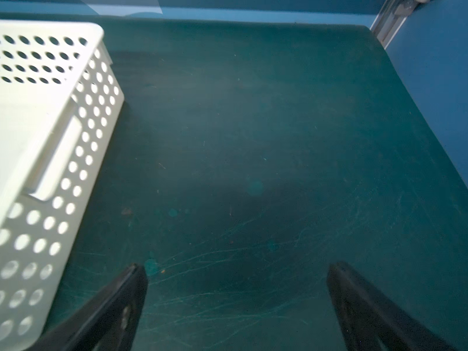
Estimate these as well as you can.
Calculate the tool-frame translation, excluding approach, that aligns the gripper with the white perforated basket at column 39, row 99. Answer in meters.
0.248 m left and 0.049 m up

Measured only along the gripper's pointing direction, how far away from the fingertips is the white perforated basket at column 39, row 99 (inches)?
7.7 in

